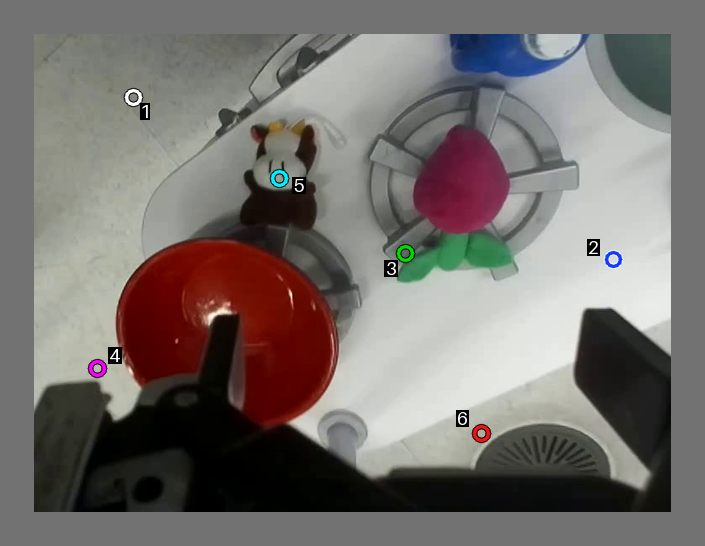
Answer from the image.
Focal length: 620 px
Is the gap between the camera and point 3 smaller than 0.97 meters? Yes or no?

Yes.

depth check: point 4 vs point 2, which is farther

Point 4.

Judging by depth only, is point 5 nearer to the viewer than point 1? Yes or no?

Yes.

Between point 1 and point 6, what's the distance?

Around 0.811 meters.

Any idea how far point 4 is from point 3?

Just about 0.860 meters.

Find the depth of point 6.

Depth: 1.124 meters.

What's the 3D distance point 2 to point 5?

Estimated: 0.251 meters.

